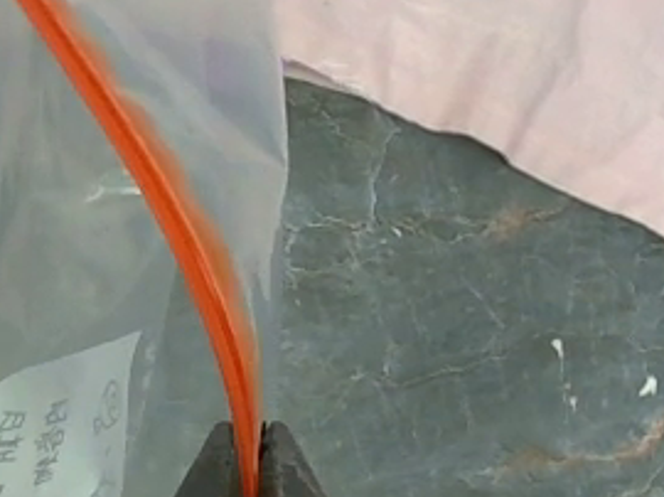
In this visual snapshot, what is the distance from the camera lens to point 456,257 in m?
0.399

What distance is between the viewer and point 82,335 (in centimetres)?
35.7

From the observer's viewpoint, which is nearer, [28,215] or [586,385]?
[28,215]

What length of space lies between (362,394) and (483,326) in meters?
0.060

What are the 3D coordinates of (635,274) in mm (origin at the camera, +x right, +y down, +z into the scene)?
(131, 12, 426)

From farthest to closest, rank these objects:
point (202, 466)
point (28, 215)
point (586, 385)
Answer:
point (586, 385) → point (28, 215) → point (202, 466)

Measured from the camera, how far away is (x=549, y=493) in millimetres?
399

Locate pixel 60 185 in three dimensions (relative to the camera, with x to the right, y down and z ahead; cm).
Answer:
(-10.2, -2.3, 35.7)

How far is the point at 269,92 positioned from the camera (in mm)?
379

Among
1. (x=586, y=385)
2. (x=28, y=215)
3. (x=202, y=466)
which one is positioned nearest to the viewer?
(x=202, y=466)

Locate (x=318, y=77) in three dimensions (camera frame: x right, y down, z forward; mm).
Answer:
(-6, -66, 381)

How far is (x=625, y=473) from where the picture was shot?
41.2 cm

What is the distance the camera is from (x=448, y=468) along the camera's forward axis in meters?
0.385

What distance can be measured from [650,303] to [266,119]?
18.6 centimetres

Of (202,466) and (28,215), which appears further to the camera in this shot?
(28,215)

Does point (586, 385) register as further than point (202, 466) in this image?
Yes

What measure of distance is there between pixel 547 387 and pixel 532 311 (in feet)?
0.106

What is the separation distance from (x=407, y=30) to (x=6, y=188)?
0.168 metres

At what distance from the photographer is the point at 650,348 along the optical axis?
1.391 ft

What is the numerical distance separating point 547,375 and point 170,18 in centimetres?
21.0

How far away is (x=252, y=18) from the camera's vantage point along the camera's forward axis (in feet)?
1.240

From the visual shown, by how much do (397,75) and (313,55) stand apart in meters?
0.037

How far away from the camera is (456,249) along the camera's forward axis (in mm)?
399
